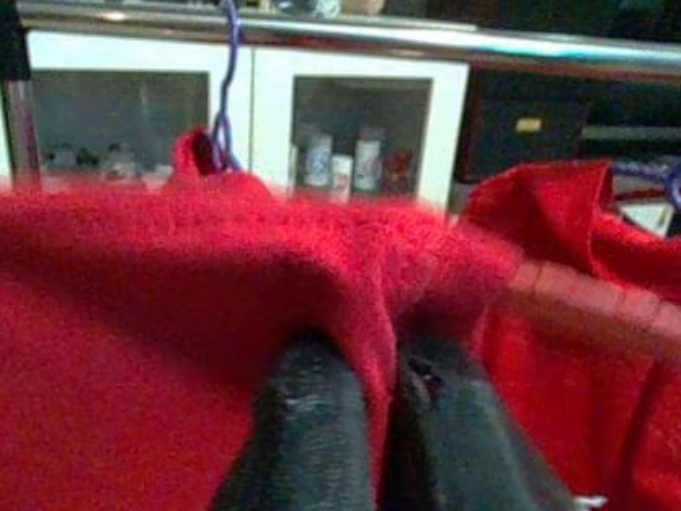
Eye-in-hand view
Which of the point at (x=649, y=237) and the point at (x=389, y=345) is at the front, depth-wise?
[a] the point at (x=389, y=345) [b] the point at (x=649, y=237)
a
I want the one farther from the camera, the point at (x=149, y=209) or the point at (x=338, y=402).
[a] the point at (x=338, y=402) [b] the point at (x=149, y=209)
b
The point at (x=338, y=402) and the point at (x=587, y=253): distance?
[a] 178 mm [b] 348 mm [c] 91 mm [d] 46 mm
b
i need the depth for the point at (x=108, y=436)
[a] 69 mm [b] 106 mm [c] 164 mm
b
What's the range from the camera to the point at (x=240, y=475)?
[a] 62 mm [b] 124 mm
a
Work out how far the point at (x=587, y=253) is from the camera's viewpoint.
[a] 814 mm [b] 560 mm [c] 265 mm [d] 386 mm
d
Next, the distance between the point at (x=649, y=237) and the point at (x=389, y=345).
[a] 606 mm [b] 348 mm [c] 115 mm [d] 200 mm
b
